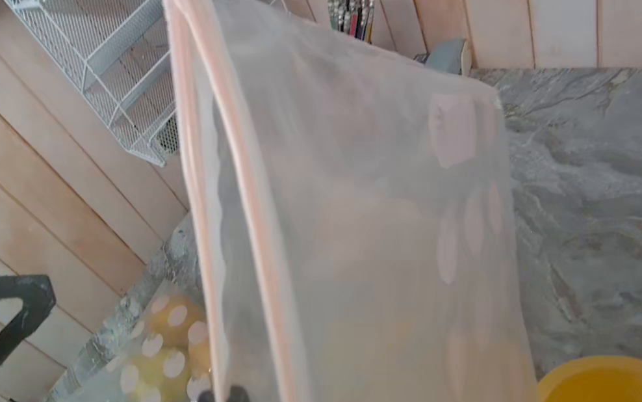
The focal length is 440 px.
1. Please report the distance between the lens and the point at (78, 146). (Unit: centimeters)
Approx. 61.4 cm.
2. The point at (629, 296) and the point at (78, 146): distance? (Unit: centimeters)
Approx. 66.5 cm.
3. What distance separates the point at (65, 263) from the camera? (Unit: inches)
Approx. 24.9 in.
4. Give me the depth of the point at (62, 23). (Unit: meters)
Approx. 0.530 m.
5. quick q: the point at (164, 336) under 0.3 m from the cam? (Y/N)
N.
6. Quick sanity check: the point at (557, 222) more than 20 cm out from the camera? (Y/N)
Y.
